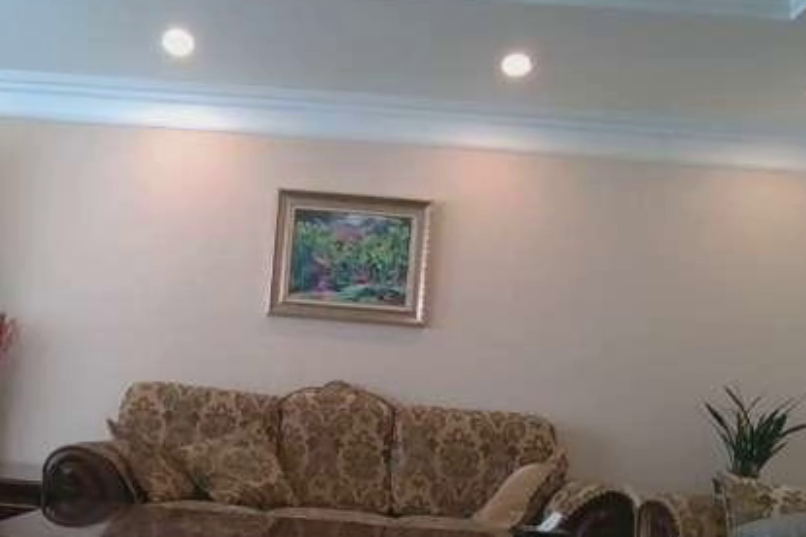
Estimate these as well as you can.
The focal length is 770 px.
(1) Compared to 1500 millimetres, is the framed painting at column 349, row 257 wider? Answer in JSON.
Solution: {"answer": false}
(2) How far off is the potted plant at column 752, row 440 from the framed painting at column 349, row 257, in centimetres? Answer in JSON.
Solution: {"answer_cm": 211}
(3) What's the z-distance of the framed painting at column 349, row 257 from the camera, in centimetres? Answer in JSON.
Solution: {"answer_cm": 392}
